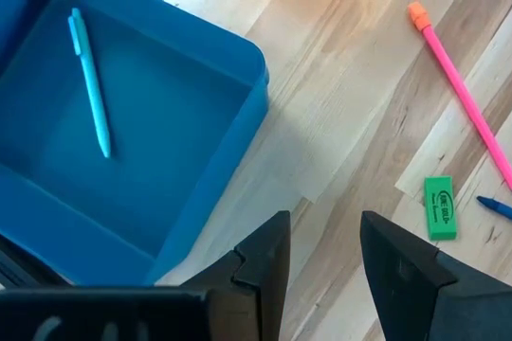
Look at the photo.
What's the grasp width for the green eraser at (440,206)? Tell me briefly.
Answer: 2.1 cm
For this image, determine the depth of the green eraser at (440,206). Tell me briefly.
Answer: Looks like 23.5 cm.
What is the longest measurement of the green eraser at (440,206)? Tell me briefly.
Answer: Roughly 4.8 cm.
